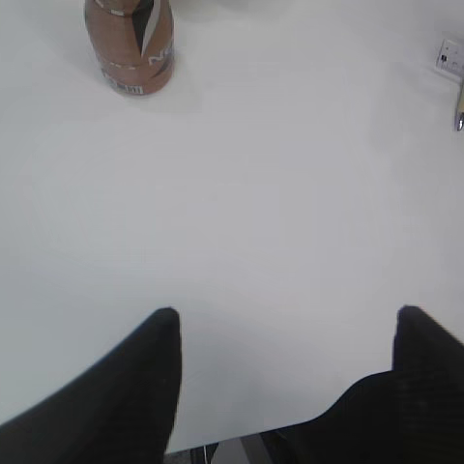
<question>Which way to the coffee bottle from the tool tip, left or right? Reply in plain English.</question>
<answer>The coffee bottle lies to the gripper's left.</answer>
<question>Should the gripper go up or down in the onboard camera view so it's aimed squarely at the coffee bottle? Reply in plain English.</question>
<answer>To be aimed dead at the coffee bottle, I should move in my camera view up.</answer>
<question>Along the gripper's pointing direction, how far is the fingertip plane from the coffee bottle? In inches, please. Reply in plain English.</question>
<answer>Only counting the approach direction, the coffee bottle is forward of the fingertip plane by 8.6 inches.</answer>
